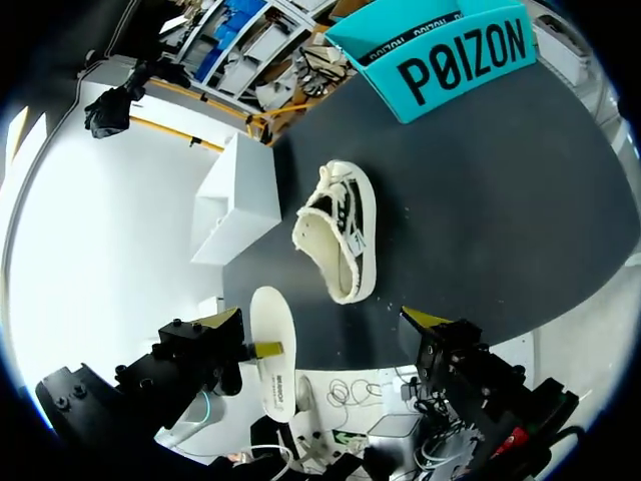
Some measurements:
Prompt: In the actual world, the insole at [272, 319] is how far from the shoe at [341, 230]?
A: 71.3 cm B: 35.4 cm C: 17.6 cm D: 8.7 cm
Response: C

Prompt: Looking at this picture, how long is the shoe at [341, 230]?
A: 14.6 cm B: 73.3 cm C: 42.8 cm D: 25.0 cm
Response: D

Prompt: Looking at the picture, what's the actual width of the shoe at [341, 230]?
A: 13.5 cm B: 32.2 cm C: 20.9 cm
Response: A

